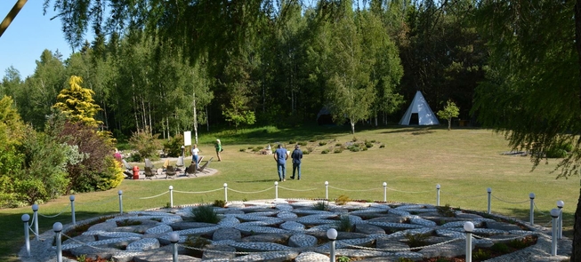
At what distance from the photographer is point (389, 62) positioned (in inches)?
1812

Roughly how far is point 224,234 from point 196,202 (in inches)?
220

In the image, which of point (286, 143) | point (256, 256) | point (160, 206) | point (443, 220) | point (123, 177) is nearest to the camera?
point (256, 256)

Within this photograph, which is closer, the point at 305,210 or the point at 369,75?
the point at 305,210

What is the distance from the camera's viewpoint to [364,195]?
15805 mm

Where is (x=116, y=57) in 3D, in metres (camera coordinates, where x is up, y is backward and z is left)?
(0.81, -5.02, 1.91)

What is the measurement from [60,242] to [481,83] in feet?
29.6

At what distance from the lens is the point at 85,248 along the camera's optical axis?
8.26 metres

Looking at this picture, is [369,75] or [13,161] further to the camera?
[369,75]

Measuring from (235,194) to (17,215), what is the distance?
667 centimetres

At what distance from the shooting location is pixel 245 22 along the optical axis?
6.32 meters

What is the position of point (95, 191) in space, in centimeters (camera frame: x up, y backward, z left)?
(-240, -1814, 772)

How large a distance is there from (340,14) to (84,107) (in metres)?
33.1

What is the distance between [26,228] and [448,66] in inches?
1763

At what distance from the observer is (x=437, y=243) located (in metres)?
7.53

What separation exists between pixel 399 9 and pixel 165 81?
340 cm

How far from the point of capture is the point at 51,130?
16.8 m

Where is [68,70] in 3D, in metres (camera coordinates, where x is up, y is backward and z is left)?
(7.02, -53.12, 25.81)

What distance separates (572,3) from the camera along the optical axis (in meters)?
7.83

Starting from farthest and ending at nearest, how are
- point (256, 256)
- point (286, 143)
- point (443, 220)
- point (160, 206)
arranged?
point (286, 143), point (160, 206), point (443, 220), point (256, 256)

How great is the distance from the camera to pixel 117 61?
5.22 m

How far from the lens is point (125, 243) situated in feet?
28.0

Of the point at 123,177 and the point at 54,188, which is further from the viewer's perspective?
the point at 123,177
